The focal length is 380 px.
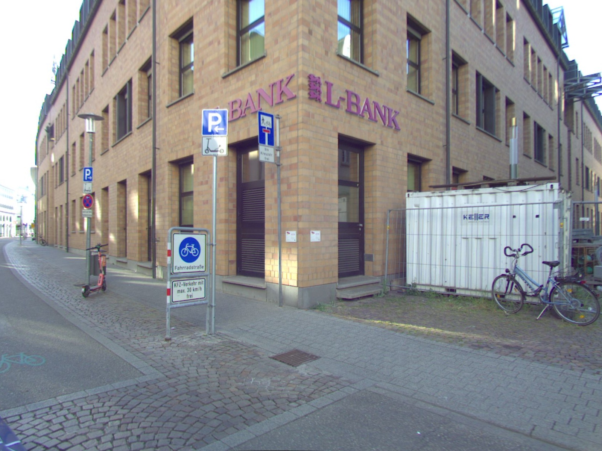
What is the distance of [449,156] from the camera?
1174cm

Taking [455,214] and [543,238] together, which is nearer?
[543,238]

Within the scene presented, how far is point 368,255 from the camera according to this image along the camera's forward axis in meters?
9.36

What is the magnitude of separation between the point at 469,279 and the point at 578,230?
2179mm

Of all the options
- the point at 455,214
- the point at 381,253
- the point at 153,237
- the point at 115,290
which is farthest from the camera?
the point at 153,237

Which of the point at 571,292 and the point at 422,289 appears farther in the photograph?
the point at 422,289

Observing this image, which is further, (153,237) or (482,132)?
(482,132)

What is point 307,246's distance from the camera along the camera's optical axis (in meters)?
7.32

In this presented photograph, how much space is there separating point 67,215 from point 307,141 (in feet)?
87.2

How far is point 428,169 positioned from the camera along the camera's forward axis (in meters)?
11.4

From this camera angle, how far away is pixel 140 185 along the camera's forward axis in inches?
532

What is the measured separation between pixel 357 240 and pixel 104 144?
1496cm

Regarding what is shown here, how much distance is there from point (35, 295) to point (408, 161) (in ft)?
33.5

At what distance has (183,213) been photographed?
447 inches

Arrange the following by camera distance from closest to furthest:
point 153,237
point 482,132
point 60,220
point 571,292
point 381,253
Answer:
1. point 571,292
2. point 381,253
3. point 153,237
4. point 482,132
5. point 60,220

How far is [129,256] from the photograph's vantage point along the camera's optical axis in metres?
14.2

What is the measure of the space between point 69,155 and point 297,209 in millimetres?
24795

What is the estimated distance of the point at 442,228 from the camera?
28.6 feet

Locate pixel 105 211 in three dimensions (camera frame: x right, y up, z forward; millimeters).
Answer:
(-9719, 695, 18116)

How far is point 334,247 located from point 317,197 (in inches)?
42.2

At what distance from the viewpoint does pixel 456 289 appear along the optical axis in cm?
864

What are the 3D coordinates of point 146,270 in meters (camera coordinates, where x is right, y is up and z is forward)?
(-5.32, -1.52, 12.69)

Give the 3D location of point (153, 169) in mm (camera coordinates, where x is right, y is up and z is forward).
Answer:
(-4636, 1714, 11567)
